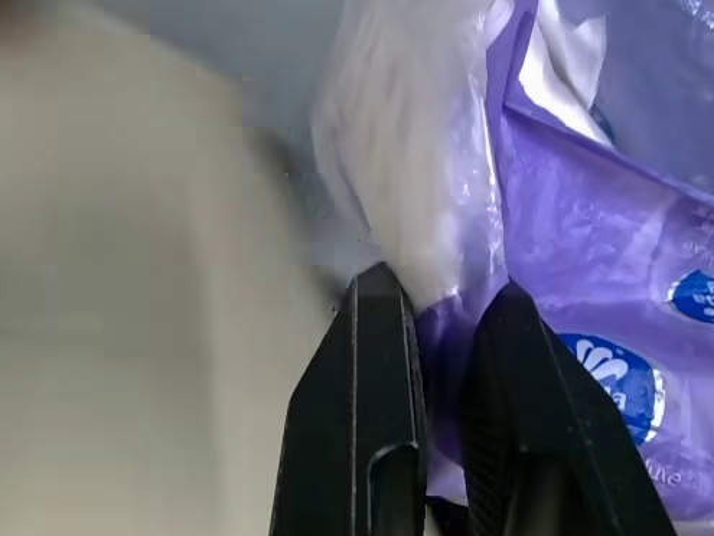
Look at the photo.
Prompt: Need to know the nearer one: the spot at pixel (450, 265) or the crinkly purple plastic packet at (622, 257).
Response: spot at pixel (450, 265)

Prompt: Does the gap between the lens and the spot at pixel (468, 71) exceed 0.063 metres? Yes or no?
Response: yes

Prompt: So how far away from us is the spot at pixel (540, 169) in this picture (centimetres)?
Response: 10.9

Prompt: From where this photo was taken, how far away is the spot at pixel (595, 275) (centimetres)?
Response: 11.6

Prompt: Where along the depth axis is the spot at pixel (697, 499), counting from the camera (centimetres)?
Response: 10.8

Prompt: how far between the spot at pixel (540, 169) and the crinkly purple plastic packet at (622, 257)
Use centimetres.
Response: 2.7

